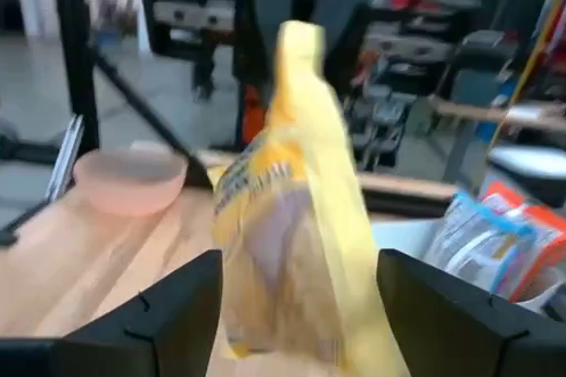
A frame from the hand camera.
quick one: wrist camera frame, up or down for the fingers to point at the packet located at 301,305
down
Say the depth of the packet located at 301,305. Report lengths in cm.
11.5cm
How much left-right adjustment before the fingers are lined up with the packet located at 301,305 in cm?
right 0.1cm
